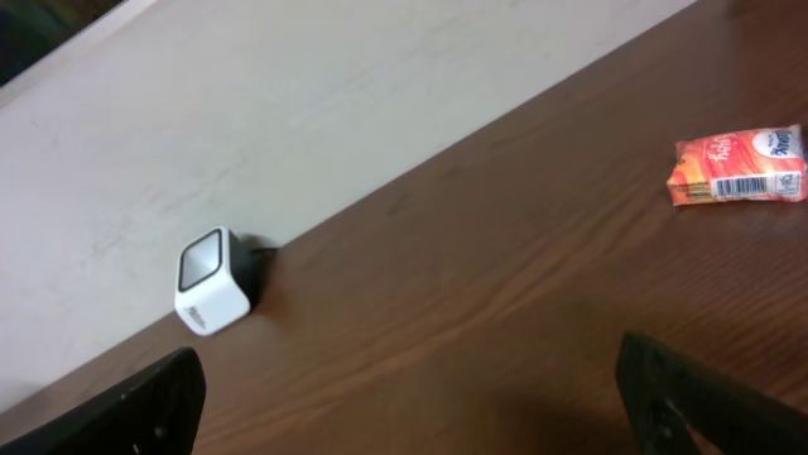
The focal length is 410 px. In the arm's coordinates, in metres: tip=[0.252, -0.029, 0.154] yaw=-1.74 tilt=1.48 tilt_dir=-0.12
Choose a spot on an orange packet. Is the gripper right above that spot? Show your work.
Orange packet: pixel (745, 164)
Going straight down, the gripper lands: below the picture
Error right in the picture ≈ 0.191 m
Error up in the picture ≈ 0.196 m
Picture right, in the arm's axes = (cos(yaw), sin(yaw)) = (cos(-1.74), sin(-1.74)) = (-0.168, -0.986)
Picture up, in the arm's axes = (-sin(yaw), cos(yaw)) = (0.986, -0.168)
Move = error right × picture right + error up × picture up = 0.191 × (-0.168, -0.986) + 0.196 × (0.986, -0.168) = (0.161, -0.221) m
Target = tip + move = (0.252, -0.029) + (0.161, -0.221) = (0.413, -0.250) m
Distance to move = √(0.161² + (-0.221)²) = 0.273 m
Lined up (within 0.02 m)? 0.273 ≥ 0.02, so no
